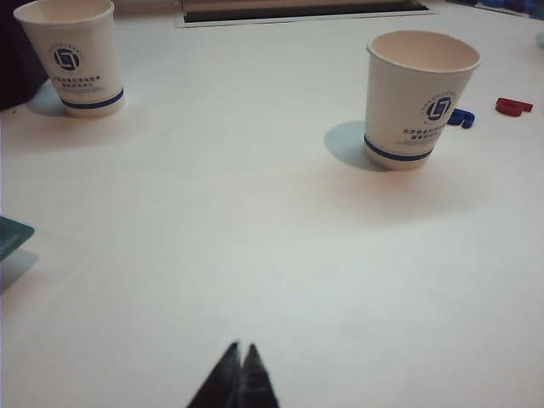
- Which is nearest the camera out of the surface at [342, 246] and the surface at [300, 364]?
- the surface at [300, 364]
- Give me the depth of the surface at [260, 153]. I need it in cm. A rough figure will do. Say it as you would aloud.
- thirty-two centimetres
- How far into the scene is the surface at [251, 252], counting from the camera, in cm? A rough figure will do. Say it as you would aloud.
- twenty-four centimetres
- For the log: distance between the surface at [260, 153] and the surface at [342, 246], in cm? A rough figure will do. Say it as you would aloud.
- eleven centimetres
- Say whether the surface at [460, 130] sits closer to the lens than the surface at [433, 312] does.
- no
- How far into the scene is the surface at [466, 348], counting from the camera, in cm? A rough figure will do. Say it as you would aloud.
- twenty centimetres
